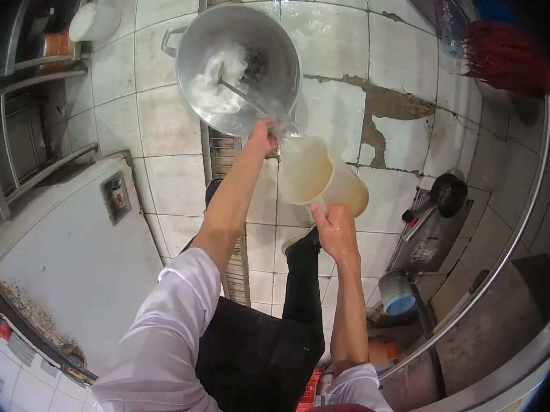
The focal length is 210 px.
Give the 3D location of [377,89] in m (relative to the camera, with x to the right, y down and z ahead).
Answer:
(0.362, -0.412, 0.597)

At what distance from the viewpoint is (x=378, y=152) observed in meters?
0.71

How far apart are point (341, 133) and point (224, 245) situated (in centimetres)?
57.5

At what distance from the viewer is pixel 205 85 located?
618 millimetres

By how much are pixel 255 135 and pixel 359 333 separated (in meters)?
0.51

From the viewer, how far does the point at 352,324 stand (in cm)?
32.7

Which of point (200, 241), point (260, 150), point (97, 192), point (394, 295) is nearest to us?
point (200, 241)

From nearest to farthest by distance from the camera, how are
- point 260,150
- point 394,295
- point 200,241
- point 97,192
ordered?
1. point 200,241
2. point 260,150
3. point 97,192
4. point 394,295

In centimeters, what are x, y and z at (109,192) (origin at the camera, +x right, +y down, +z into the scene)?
(-64.8, -6.0, 64.7)

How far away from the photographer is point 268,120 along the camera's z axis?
21.70 inches

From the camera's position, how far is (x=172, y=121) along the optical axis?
0.72 metres

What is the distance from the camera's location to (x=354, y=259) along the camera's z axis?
352 millimetres

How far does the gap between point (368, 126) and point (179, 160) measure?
75.6 cm

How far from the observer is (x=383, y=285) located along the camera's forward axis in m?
0.97

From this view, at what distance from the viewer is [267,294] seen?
1.16m

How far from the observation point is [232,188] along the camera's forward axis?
0.40 m

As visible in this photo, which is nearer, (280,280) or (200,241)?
(200,241)

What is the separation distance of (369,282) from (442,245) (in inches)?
18.89

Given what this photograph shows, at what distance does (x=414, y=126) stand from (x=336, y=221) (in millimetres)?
617

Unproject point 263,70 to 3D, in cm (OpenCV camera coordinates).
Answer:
(-3.1, -44.2, 58.5)

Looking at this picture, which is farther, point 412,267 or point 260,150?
point 412,267

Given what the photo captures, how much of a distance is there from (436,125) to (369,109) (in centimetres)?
31.1

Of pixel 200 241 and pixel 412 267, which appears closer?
pixel 200 241
